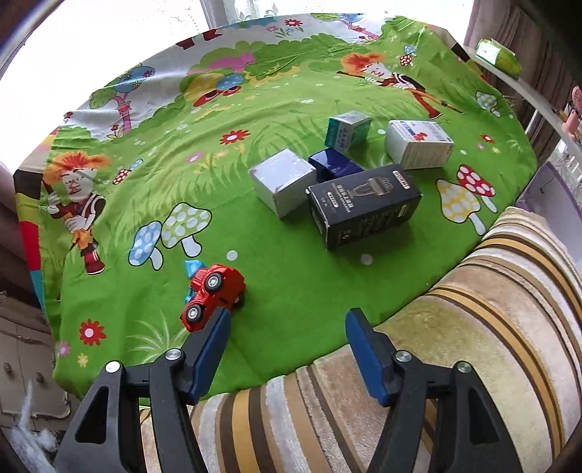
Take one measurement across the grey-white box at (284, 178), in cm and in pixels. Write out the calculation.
Actual span: about 5.1 cm
Edge pixels: (268, 157), (302, 203)
Span in the image = sqrt((302 - 268)^2 + (203 - 157)^2) = 57 px
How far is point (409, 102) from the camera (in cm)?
26.6
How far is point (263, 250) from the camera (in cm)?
18.7
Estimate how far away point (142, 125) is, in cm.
31.0
